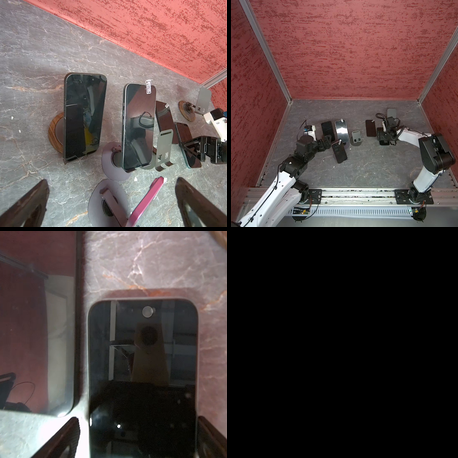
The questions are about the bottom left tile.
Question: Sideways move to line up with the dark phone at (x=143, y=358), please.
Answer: 0.6 cm right

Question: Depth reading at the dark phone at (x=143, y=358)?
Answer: 9.0 cm

